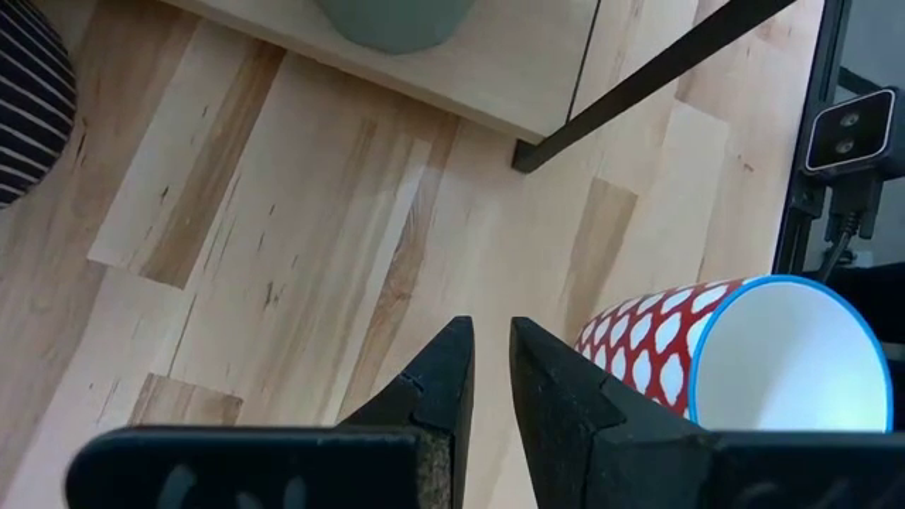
the red-patterned white mug at [752, 352] left or right of hand: Right
forward gap from the jaw tips along the gripper's pointing direction to the red-patterned white mug at [752, 352]: 7.9 cm
fingers-to-red-patterned white mug at [752, 352] vertical offset, tool frame: Down 5.3 cm
